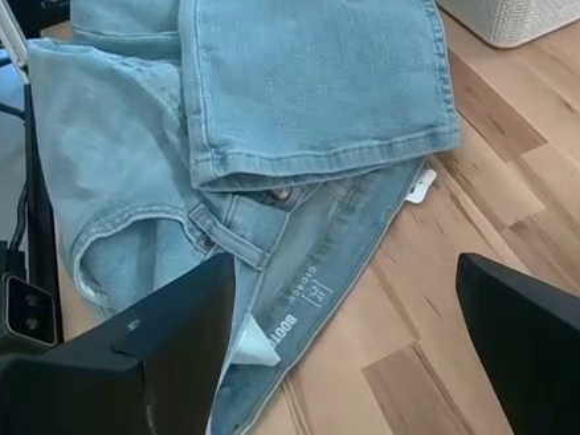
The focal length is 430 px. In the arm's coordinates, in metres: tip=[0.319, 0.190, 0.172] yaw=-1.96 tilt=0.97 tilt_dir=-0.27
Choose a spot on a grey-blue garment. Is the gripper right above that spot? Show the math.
Grey-blue garment: at (248, 82)
Going straight down, the gripper lands at: (379, 399)
Error right in the picture ≈ -0.073 m
Error up in the picture ≈ 0.191 m
Picture right, in the arm's axes = (cos(yaw), sin(yaw)) = (cos(-1.96), sin(-1.96)) = (-0.379, -0.925)
Picture up, in the arm's axes = (-sin(yaw), cos(yaw)) = (0.925, -0.379)
Move = error right × picture right + error up × picture up = -0.073 × (-0.379, -0.925) + 0.191 × (0.925, -0.379) = (0.204, -0.005) m
Goal = tip + move = (0.319, 0.190) + (0.204, -0.005) = (0.523, 0.185) m
Distance to move = √(0.204² + (-0.005)²) = 0.204 m
Lined up (within 0.02 m)? 0.204 ≥ 0.02, so no
